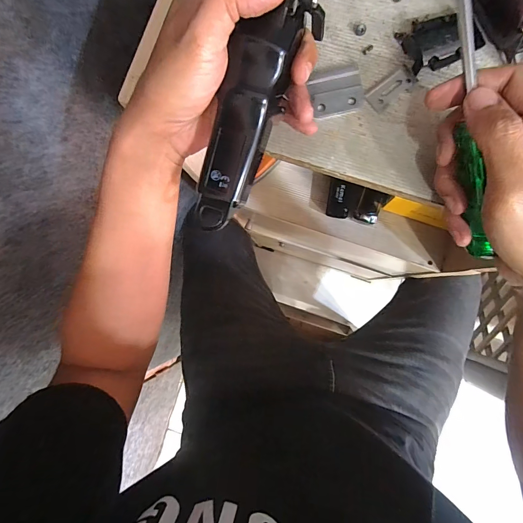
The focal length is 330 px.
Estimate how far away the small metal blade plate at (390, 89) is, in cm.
25.5
